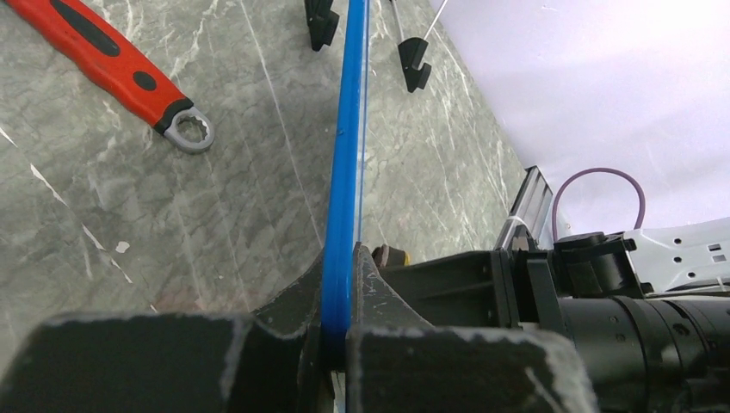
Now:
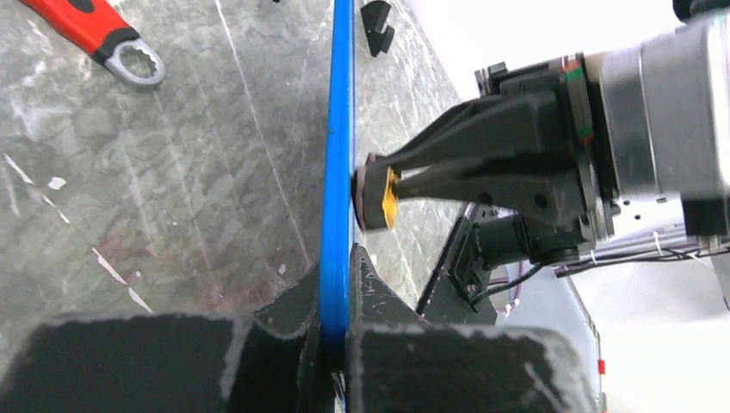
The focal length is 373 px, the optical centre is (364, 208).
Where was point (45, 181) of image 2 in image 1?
[113, 246]
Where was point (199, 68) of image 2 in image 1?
[244, 125]
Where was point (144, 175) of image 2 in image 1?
[195, 233]
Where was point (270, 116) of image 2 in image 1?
[309, 164]
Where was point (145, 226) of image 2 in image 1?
[195, 281]
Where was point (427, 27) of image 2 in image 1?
[465, 53]
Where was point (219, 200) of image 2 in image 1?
[261, 251]
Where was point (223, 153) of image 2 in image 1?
[265, 205]
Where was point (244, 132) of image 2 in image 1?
[285, 182]
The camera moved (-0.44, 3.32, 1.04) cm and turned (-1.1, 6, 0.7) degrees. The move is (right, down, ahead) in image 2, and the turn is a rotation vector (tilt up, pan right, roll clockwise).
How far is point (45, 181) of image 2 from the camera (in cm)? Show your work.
Same point in image 1: (113, 246)
Lens distortion: small
Corrected for the turn = (113, 246) rotated by (1.1, -6, -0.7) degrees = (53, 245)
Disparity in y = 245 − 181 = 64 px
Pixels from centre = 245 − 208 = 37 px
Depth = (focal length × move down − pixels from centre × move ahead) / disparity = (373 × 3.32 − 37 × 1.04) / 64 = (1238.36 − 38.48) / 64 = 1199.88 / 64 = 18.7 cm
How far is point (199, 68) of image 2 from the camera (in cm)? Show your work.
Same point in image 1: (244, 125)
Lens distortion: small
Corrected for the turn = (244, 125) rotated by (1.1, -6, -0.7) degrees = (197, 116)
Disparity in y = 116 − 68 = 48 px
Pixels from centre = 116 − 208 = -92 px
Depth = (focal length × move down − pixels from centre × move ahead) / disparity = (373 × 3.32 − (-92) × 1.04) / 48 = (1238.36 − (-95.68)) / 48 = 1334.04 / 48 = 27.8 cm
